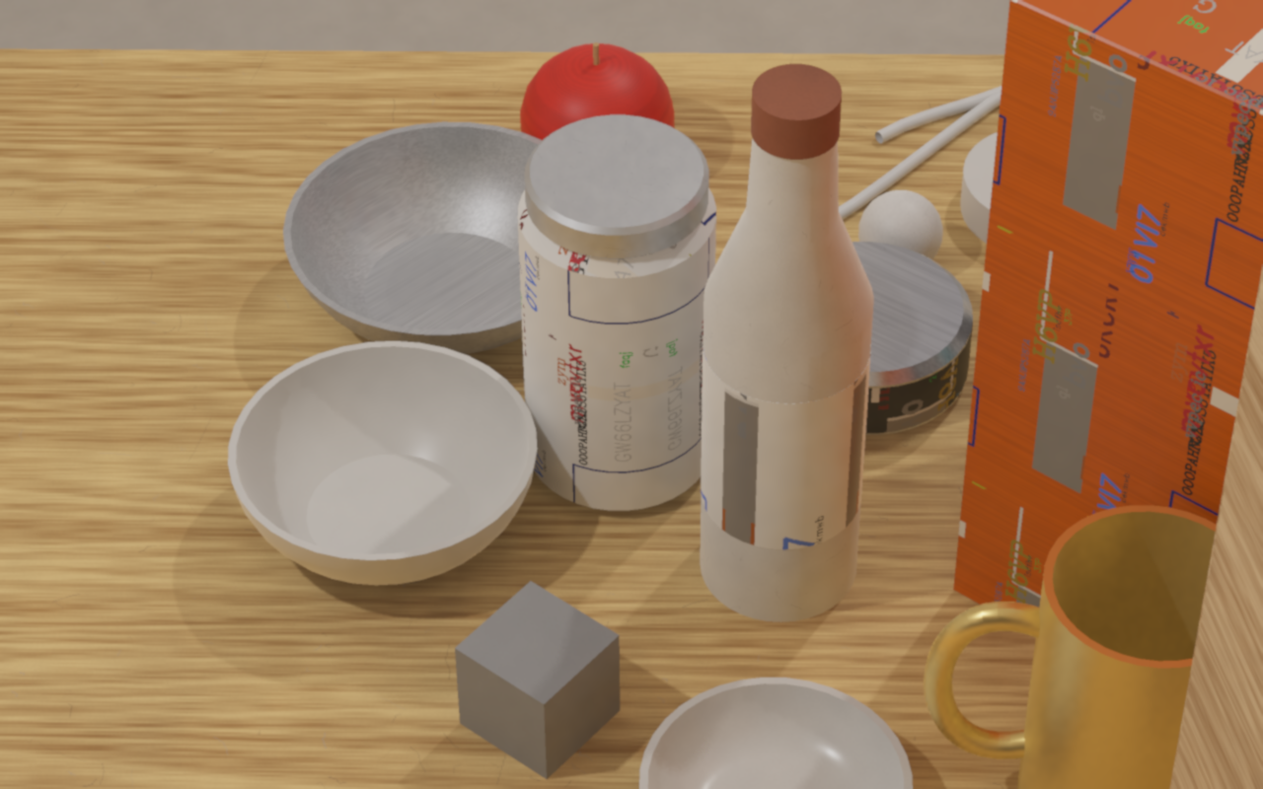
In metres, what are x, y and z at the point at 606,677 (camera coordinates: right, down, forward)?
(-0.009, 0.102, 1.152)

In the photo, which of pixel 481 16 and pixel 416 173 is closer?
pixel 416 173

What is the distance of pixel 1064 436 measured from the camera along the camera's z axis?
3.686 ft

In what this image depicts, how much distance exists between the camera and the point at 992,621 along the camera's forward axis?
1.077 meters

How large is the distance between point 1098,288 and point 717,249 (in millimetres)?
312

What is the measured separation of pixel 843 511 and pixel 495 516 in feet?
0.423

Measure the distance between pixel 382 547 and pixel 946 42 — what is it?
1.633 m

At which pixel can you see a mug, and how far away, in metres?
(1083,683), 1.058 metres

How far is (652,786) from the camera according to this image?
1.125 metres

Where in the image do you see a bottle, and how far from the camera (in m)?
(785, 369), 1.113 m

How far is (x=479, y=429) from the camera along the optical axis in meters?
1.254

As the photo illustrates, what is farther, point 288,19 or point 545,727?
point 288,19

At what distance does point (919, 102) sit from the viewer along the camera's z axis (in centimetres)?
142.6

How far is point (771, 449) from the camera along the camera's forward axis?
1141 millimetres

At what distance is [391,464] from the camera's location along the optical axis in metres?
1.260

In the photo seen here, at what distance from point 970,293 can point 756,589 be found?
205 mm

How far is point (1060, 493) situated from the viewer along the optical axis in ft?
3.748

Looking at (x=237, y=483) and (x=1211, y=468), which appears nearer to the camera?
(x=1211, y=468)

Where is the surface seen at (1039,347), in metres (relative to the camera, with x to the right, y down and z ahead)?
(0.141, -0.016, 1.106)
